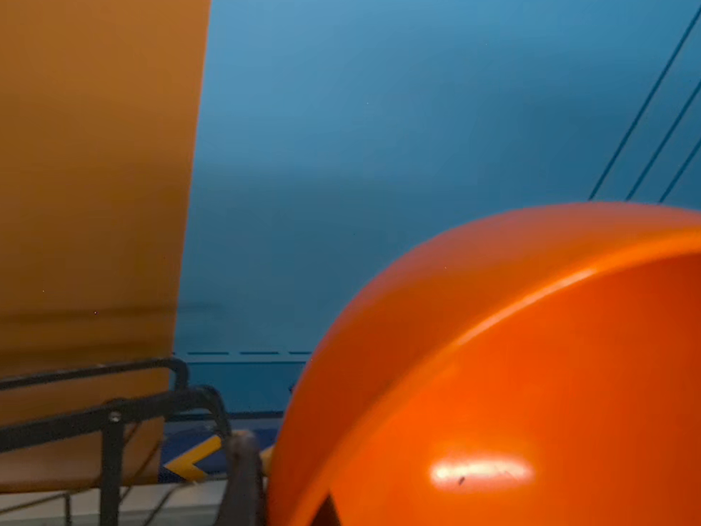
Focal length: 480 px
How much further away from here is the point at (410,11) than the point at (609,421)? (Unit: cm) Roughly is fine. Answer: 14 cm
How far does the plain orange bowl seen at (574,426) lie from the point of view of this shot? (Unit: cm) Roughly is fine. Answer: 14 cm
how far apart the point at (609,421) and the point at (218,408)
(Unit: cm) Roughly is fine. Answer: 19 cm
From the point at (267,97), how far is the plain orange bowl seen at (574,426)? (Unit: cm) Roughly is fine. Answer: 22 cm
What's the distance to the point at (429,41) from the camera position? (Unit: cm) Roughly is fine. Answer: 29 cm
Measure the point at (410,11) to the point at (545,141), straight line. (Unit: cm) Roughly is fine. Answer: 15 cm
